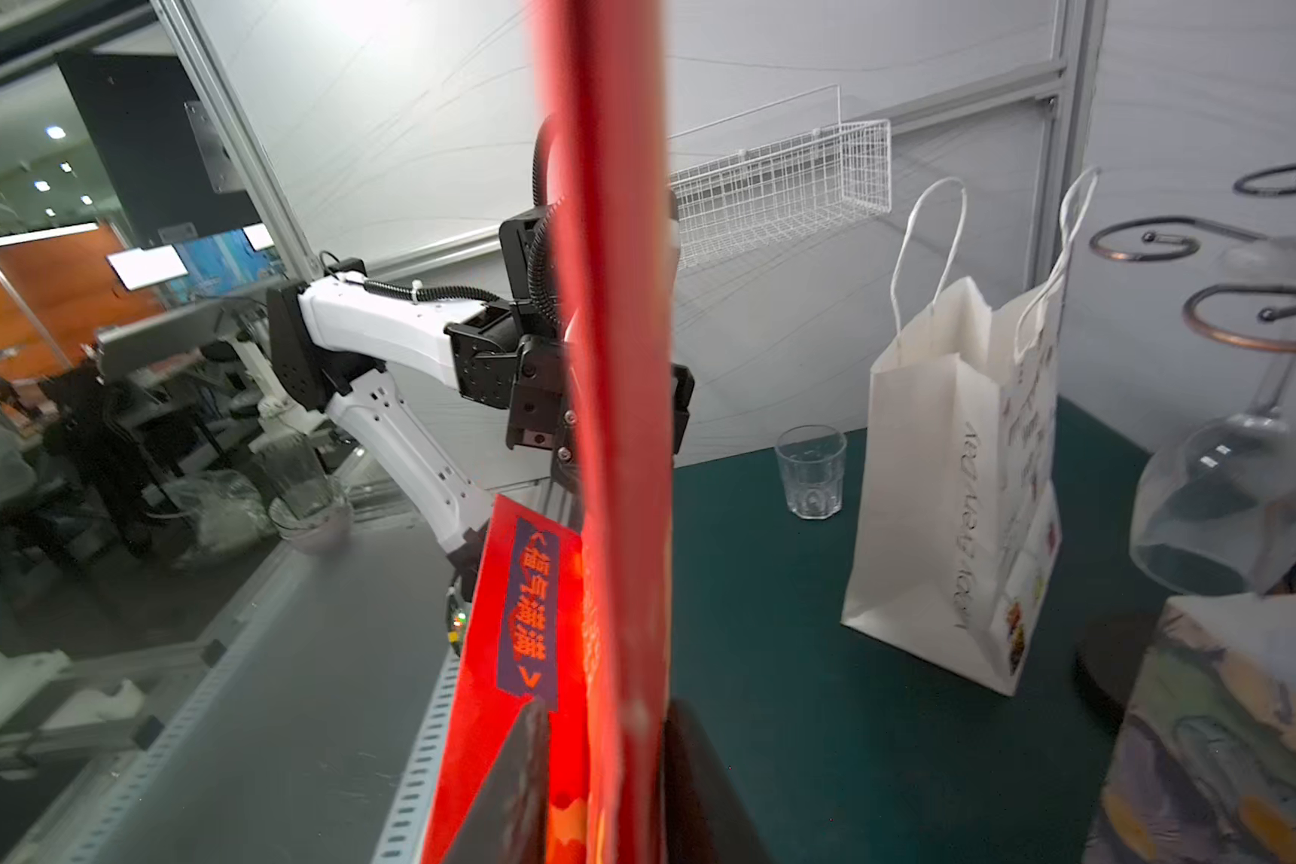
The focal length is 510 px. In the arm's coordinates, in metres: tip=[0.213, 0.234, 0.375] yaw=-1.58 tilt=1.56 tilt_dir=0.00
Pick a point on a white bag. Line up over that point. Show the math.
White bag: at (954, 484)
Spot straight below the gripper: below the image
Error right in the image ≈ 0.244 m
Error up in the image ≈ 0.280 m
Image right, in the arm's axes = (cos(yaw), sin(yaw)) = (cos(-1.58), sin(-1.58)) = (-0.009, -1.000)
Image up, in the arm's axes = (-sin(yaw), cos(yaw)) = (1.000, -0.009)
Move = error right × image right + error up × image up = 0.244 × (-0.009, -1.000) + 0.280 × (1.000, -0.009) = (0.278, -0.247) m
Goal = tip + move = (0.213, 0.234) + (0.278, -0.247) = (0.491, -0.013) m
Distance to move = √(0.278² + (-0.247)²) = 0.372 m
Already lined up (within 0.02 m)? 0.372 ≥ 0.02, so no
